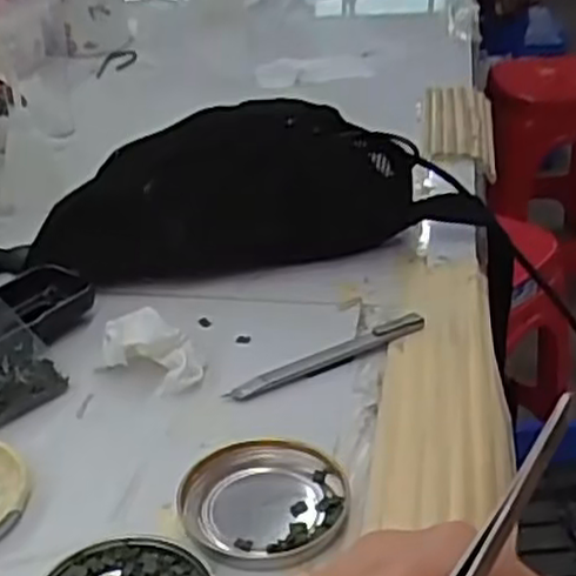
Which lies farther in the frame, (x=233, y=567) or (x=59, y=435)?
(x=59, y=435)

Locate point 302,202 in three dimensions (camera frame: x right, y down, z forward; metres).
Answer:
(0.010, -0.059, 0.606)

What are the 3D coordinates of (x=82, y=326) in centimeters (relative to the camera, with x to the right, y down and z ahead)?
(-13.6, 2.5, 57.1)

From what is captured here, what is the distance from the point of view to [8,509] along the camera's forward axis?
40.3 centimetres

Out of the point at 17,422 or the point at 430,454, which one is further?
the point at 17,422

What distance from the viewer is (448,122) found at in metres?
0.834

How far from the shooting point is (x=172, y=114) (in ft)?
4.018

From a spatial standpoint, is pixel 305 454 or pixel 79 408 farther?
pixel 79 408

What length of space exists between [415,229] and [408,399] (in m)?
0.189

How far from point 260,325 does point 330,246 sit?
9.3 cm

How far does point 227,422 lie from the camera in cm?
47.3

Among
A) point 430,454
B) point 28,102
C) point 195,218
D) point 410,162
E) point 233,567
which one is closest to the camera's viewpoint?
point 233,567

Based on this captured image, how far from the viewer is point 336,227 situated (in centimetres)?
61.7

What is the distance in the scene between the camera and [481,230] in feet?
2.131

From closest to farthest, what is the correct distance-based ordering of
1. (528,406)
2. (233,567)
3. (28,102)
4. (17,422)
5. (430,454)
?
(233,567) → (430,454) → (17,422) → (28,102) → (528,406)

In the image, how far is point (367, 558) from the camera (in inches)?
7.18

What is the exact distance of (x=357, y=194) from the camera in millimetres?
626

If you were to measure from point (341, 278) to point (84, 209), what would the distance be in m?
0.185

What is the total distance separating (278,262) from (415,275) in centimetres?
9.7

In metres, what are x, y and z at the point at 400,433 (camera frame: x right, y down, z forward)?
(0.057, 0.073, 0.440)

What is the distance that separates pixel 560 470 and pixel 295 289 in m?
0.674

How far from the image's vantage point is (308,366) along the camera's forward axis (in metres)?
0.503

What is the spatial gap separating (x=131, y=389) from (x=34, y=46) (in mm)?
746
